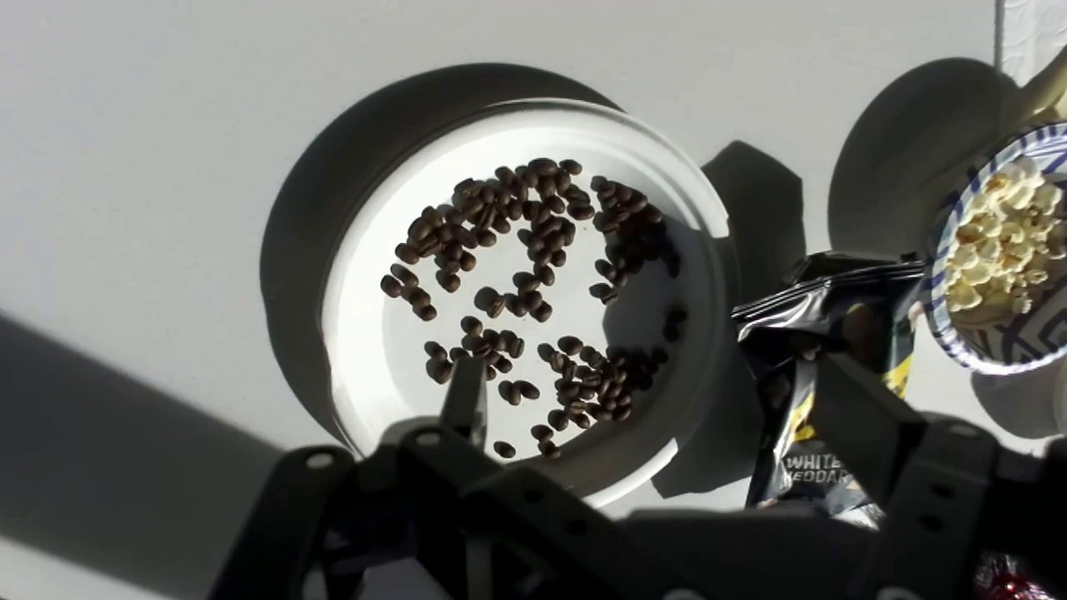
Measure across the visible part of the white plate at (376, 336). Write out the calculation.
Physical size ~ 18.2 cm
Edge pixels: (502, 439), (576, 102)
Size in pixels = sqrt((576 - 502)**2 + (439 - 102)**2) = 345 px
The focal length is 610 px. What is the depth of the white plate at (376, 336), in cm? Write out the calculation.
Depth = focal length * physical size / size in pixels = 610 * 18.2 / 345 = 32.2 cm
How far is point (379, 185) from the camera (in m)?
0.27
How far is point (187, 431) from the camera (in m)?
0.30
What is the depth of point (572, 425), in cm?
34.9
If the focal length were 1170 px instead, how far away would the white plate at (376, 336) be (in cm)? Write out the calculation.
Depth = focal length * physical size / size in pixels = 1170 * 18.2 / 345 = 61.7 cm
